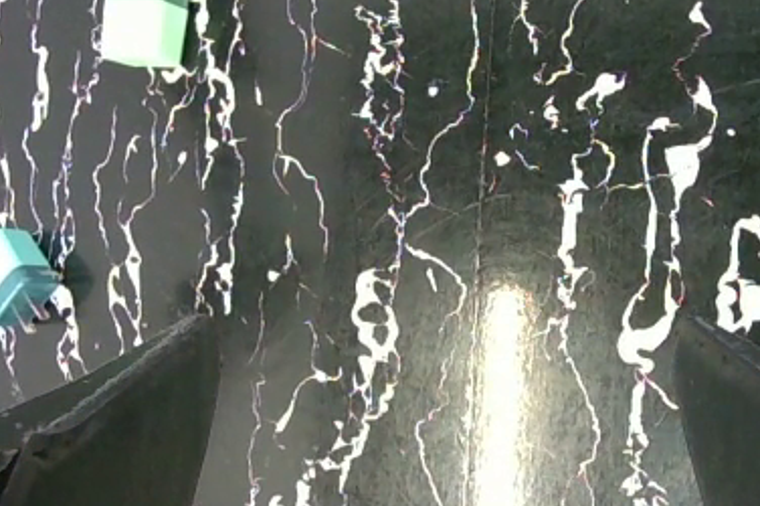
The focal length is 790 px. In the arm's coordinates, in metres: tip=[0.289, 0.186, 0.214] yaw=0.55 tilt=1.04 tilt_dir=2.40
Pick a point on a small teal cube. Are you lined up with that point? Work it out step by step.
Small teal cube: pixel (11, 278)
Spot straight below the gripper: (656, 327)
Gap right in the image ≈ -0.359 m
Gap up in the image ≈ 0.029 m
Image right, in the arm's axes = (cos(yaw), sin(yaw)) = (cos(0.55), sin(0.55)) = (0.853, 0.523)
Image up, in the arm's axes = (-sin(yaw), cos(yaw)) = (-0.523, 0.853)
Move = gap right * image right + gap up * image up = -0.359 * (0.853, 0.523) + 0.029 * (-0.523, 0.853) = (-0.321, -0.163) m
Goal = tip + move = (0.289, 0.186) + (-0.321, -0.163) = (-0.032, 0.023) m
Distance to move = sqrt((-0.321)^2 + (-0.163)^2) = 0.360 m
Lined up (within 0.02 m)? 0.360 >= 0.02, so no
